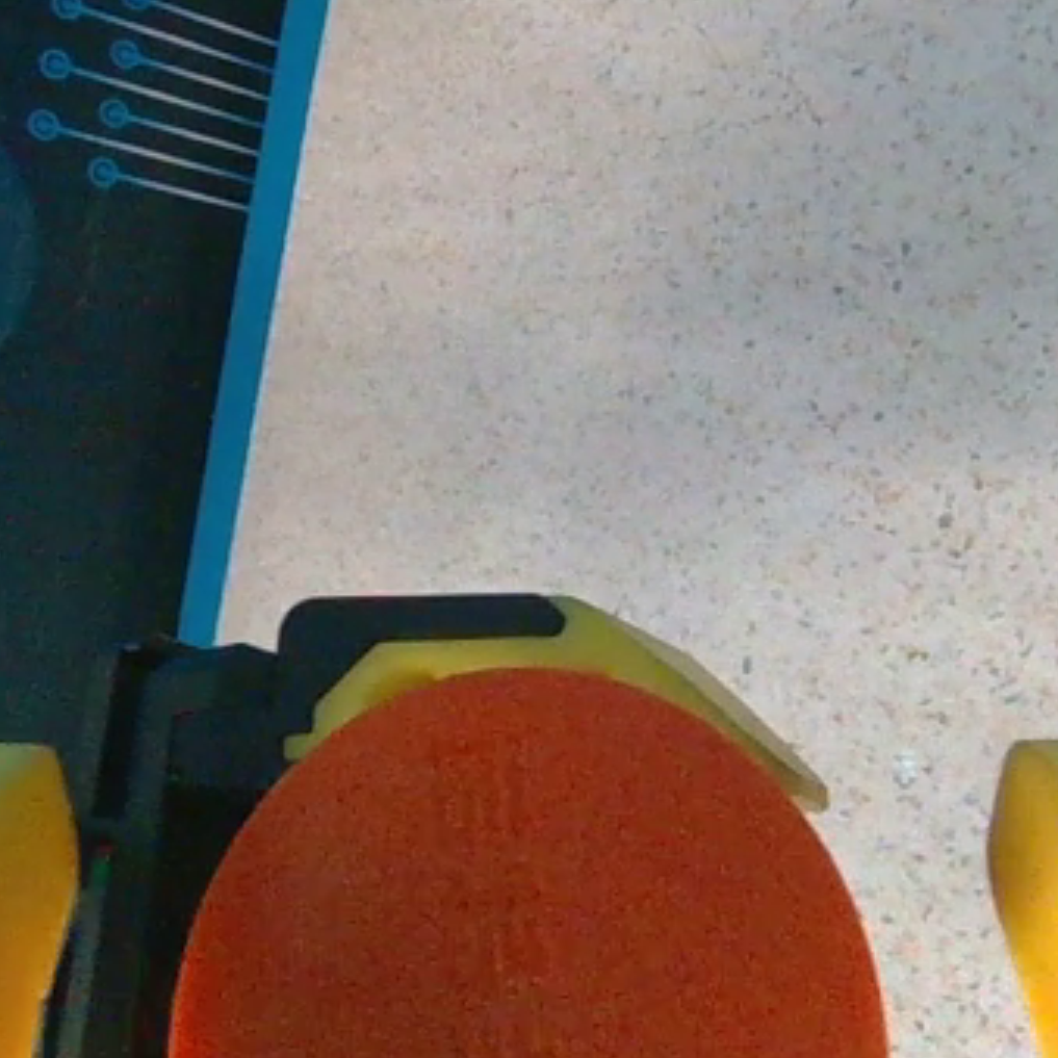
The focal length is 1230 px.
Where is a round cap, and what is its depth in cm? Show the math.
Location: (529, 884)
Endpoints: (216, 878), (841, 878)
Size in pixels = 841 - 216 = 625 px
Real size ≈ 4.4 cm
Depth = focal length * real size / size in pixels = 1230 * 4.4 / 625 = 8.7 cm
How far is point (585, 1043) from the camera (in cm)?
7.7
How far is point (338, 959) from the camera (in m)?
0.082
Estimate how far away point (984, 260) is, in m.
0.352
